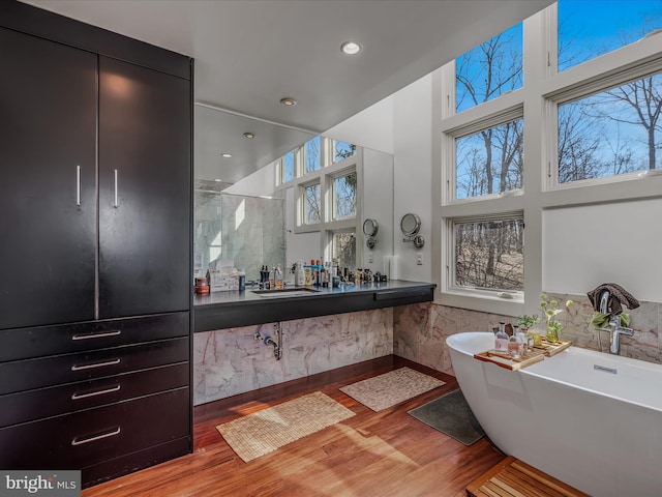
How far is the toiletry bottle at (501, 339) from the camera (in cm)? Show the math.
Edge pixels: (501, 322), (501, 353)
True span ≈ 20.8 cm
Span in pixels = 353 - 322 = 31 px
Focal length ≈ 320 px
Depth = focal length · true span / span in pixels = 320 · 20.8 / 31 = 214.7 cm
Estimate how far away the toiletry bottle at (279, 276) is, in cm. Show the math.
Edge pixels: (278, 264), (280, 289)
True span ≈ 23.8 cm
Span in pixels = √((280 - 278)² + (289 - 264)²) = 25 px
Depth = focal length · true span / span in pixels = 320 · 23.8 / 25 = 304.6 cm
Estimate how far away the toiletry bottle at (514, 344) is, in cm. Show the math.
Edge pixels: (513, 328), (516, 359)
True span ≈ 19.6 cm
Span in pixels = √((516 - 513)² + (359 - 328)²) = 31 px
Depth = focal length · true span / span in pixels = 320 · 19.6 / 31 = 202.3 cm
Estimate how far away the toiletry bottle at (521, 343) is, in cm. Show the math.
Edge pixels: (520, 326), (521, 357)
True span ≈ 20.8 cm
Span in pixels = √((521 - 520)² + (357 - 326)²) = 31 px
Depth = focal length · true span / span in pixels = 320 · 20.8 / 31 = 214.7 cm
